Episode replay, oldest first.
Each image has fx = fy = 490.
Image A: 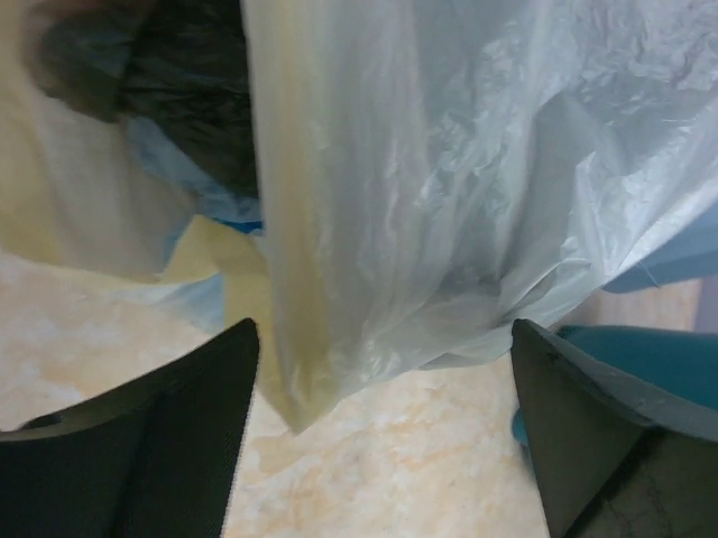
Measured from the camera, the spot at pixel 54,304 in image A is 23.2 centimetres away.
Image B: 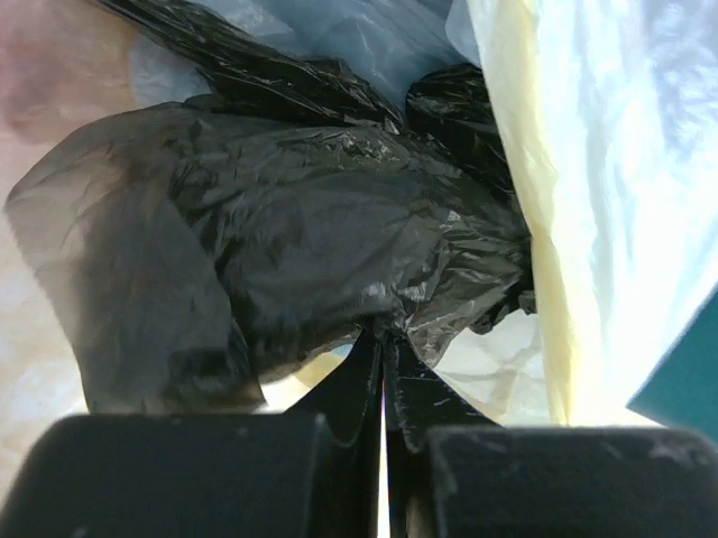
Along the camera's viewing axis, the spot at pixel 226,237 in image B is 13.5 centimetres out.
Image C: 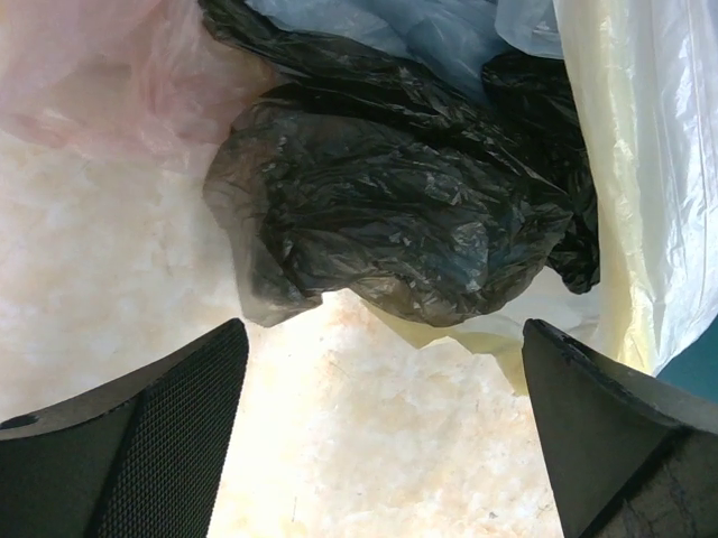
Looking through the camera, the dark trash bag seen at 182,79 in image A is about 19.6 centimetres away.
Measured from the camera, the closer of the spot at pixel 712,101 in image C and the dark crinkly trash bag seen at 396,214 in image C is the spot at pixel 712,101 in image C.
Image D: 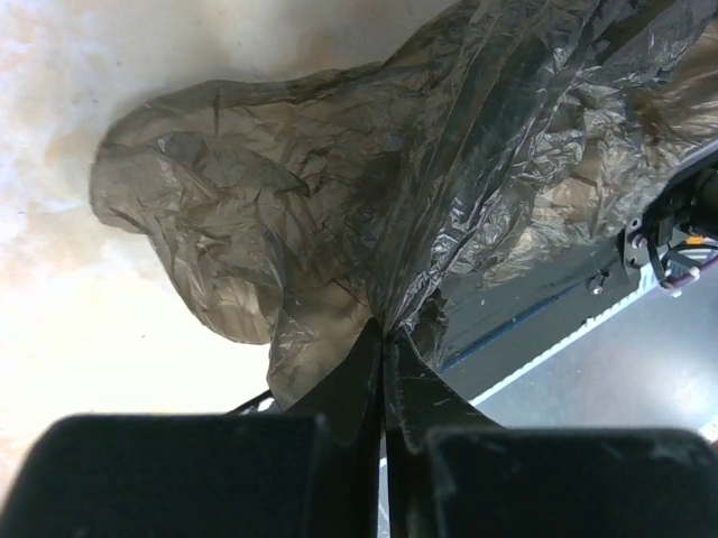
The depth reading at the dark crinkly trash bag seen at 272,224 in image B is 13.5 centimetres.
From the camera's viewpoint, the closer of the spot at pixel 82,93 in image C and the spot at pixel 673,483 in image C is the spot at pixel 673,483 in image C.
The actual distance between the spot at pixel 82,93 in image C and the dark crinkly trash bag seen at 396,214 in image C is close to 16.5 centimetres.
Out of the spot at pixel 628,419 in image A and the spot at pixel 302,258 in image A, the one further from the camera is the spot at pixel 302,258 in image A.
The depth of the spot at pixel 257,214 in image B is 13.6 centimetres.
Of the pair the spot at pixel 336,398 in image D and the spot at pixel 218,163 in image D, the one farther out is the spot at pixel 218,163 in image D.
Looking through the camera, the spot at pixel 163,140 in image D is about 20.6 centimetres away.
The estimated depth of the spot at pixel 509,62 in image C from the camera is 19.9 centimetres.
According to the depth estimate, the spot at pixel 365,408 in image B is 8.3 centimetres from the camera.
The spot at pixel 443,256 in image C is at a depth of 19.5 centimetres.
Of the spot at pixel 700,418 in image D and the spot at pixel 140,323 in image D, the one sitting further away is the spot at pixel 700,418 in image D.
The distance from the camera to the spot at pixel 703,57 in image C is 11.6 centimetres.
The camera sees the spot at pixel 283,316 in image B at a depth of 13.1 centimetres.
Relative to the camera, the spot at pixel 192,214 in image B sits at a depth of 13.7 centimetres.
